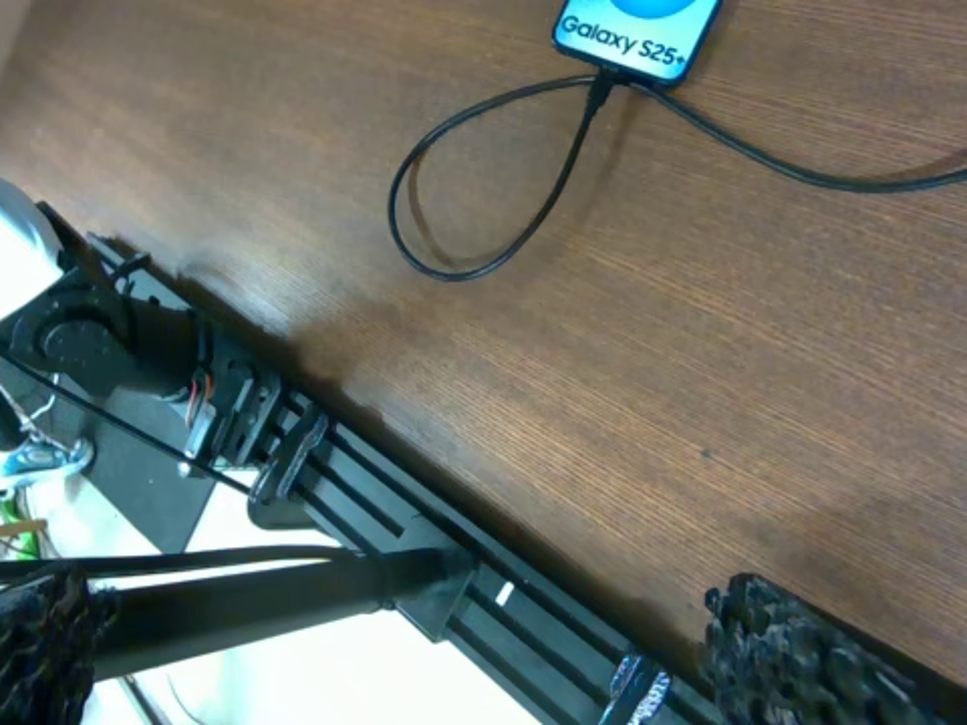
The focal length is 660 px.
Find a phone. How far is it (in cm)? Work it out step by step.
Location: (639, 37)
Endpoints: (555, 43), (702, 43)
Span in the image = 702 - 555 = 147 px
Physical span ~ 8.0 cm
Distance = focal length * physical span / span in the image = 660 * 8.0 / 147 = 35.9 cm
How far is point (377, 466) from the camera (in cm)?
39.0
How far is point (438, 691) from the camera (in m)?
0.360
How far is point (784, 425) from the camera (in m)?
0.292
